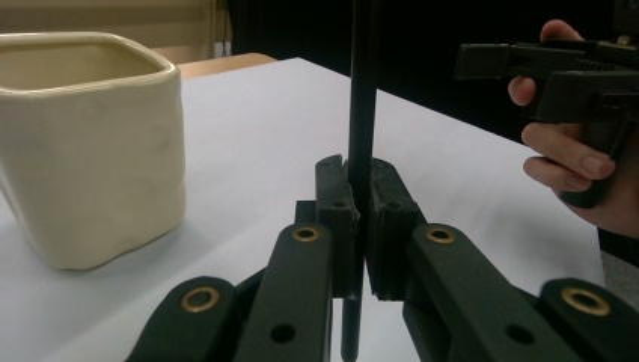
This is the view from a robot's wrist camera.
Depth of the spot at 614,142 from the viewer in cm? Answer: 21.1 cm
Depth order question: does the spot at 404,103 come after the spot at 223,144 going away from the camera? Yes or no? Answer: Yes
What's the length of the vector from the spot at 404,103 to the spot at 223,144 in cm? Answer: 30.7 cm
